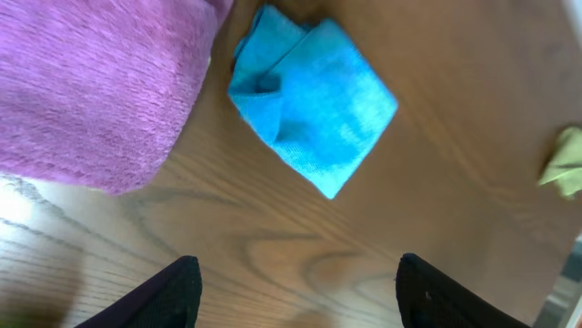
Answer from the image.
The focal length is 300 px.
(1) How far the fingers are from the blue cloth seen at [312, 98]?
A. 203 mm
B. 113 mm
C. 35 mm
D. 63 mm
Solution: A
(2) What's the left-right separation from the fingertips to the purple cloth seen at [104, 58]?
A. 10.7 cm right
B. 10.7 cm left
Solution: B
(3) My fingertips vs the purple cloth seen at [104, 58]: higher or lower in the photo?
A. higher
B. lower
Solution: B
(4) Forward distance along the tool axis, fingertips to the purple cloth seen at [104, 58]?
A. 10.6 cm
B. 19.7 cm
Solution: A
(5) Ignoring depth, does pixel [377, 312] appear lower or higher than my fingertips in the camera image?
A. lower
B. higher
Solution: A
